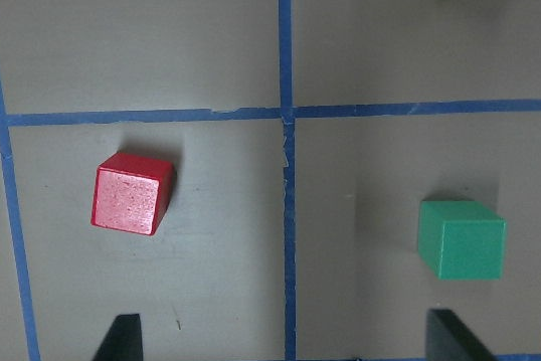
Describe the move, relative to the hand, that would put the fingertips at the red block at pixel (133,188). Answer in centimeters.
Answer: Left: 10 centimeters, up: 1 centimeter and forward: 19 centimeters
